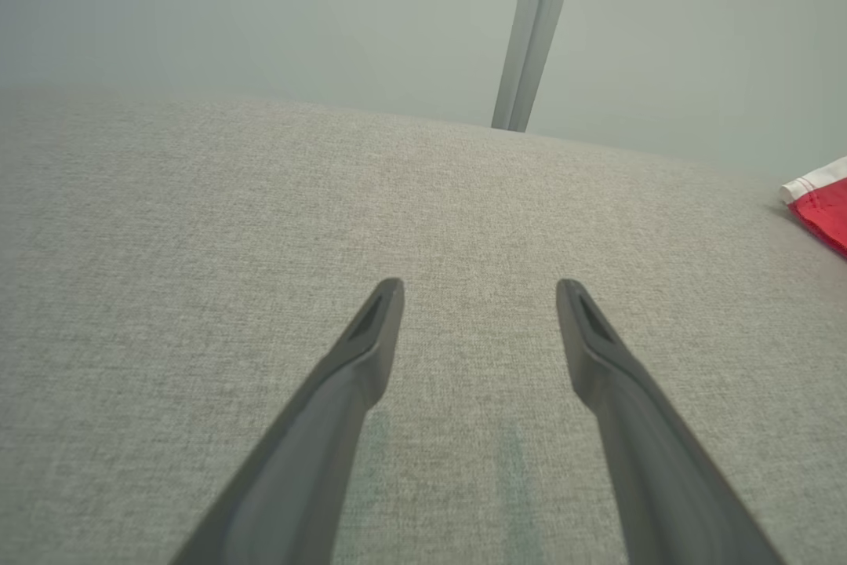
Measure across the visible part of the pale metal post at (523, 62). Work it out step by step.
Real size ≈ 6.7 cm
Endpoints: (505, 59), (543, 67)
Apparent size = √((543 − 505)² + (67 − 59)²) = 39 px
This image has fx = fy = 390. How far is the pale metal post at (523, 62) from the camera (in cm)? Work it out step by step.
Distance = focal length × real size ÷ apparent size = 390 × 6.7 ÷ 39 = 67.0 cm
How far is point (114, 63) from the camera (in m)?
0.524
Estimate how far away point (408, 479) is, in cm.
12.2
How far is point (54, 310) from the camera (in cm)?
13.6
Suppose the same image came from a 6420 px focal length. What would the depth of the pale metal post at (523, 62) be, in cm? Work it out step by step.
Distance = focal length × real size ÷ apparent size = 6420 × 6.7 ÷ 39 = 1102.9 cm
